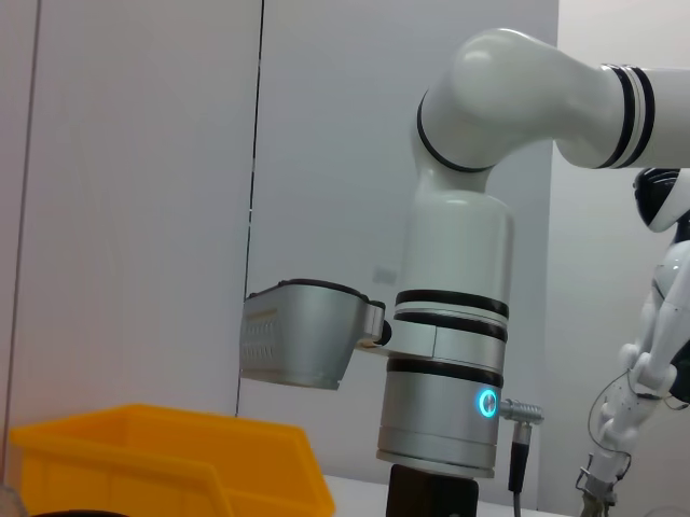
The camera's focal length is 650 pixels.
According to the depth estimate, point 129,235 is 667 mm from the camera.
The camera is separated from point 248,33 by 874 mm.
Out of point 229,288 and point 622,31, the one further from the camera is point 622,31.
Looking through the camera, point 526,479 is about 795 mm away.
